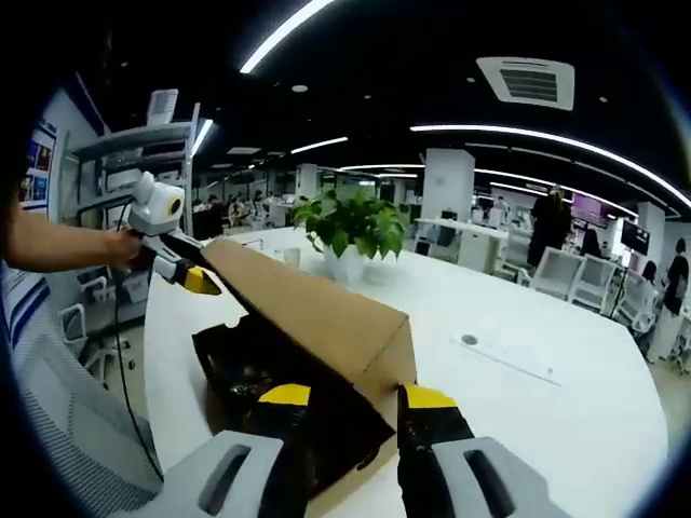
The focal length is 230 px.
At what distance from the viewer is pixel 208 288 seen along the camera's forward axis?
8.52 inches

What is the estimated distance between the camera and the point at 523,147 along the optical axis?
3.421m

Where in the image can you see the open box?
(302, 307)

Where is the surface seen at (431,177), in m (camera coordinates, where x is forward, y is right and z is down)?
(5.136, 1.900, -2.513)

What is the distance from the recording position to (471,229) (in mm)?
2792

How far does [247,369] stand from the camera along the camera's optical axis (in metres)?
0.302

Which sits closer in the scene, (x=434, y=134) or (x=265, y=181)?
(x=434, y=134)

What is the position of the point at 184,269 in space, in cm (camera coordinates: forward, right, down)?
(19.6, -18.5, -0.9)

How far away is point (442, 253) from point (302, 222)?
4157mm

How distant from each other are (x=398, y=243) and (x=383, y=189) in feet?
17.503

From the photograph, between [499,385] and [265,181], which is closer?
[499,385]

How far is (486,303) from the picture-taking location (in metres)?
0.638

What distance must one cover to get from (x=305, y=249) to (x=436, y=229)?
4.072m

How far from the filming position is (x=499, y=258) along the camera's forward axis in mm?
2825

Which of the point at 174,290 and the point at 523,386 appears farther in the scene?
the point at 174,290

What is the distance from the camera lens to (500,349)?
1.364 ft

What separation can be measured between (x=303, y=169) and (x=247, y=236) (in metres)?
4.946

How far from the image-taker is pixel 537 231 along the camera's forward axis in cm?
192.1
